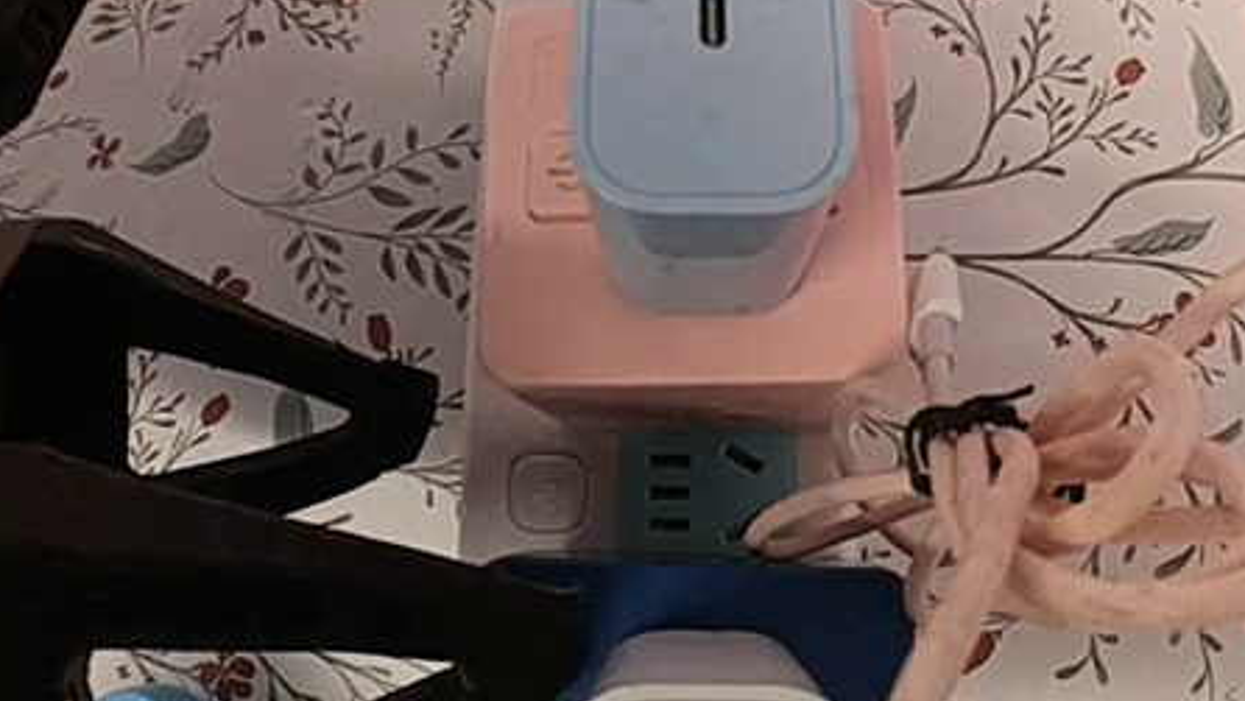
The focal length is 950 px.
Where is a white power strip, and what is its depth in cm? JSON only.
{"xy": [517, 501], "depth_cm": 18.1}
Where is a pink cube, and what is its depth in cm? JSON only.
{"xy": [690, 350], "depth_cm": 12.6}
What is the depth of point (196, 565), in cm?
7.8
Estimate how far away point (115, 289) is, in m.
0.14
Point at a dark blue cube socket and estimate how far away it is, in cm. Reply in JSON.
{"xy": [657, 596], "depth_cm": 12.0}
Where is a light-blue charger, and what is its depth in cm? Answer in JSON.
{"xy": [716, 74], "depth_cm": 8.9}
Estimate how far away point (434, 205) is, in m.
0.23
